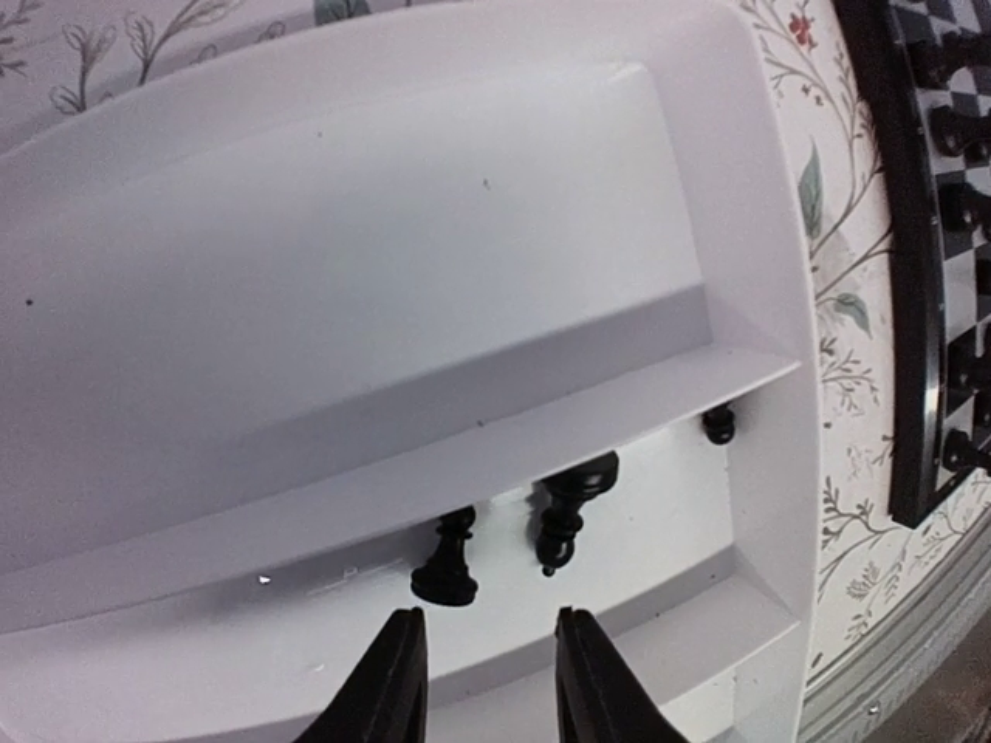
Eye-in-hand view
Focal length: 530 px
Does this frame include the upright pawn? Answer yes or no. yes
